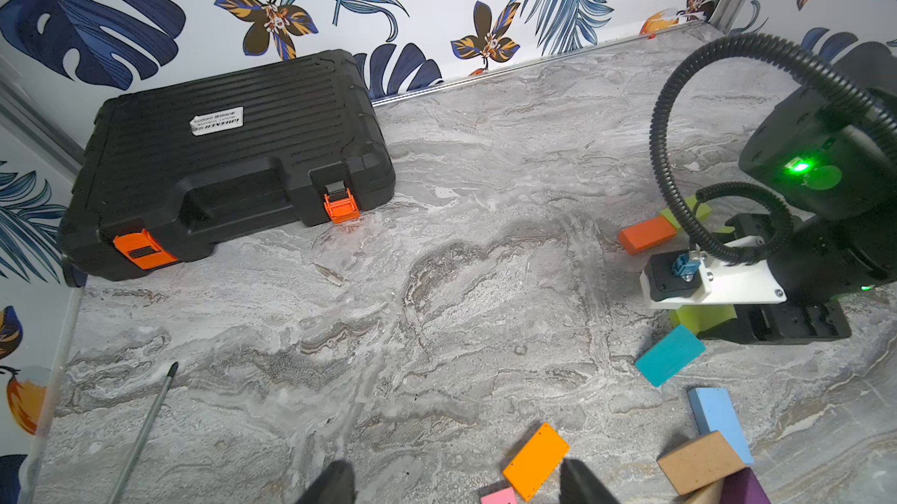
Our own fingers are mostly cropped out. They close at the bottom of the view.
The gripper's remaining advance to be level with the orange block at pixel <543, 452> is 0.142 metres.
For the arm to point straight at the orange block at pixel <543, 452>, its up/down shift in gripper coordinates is 0.168 metres down.
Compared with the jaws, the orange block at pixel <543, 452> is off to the right.
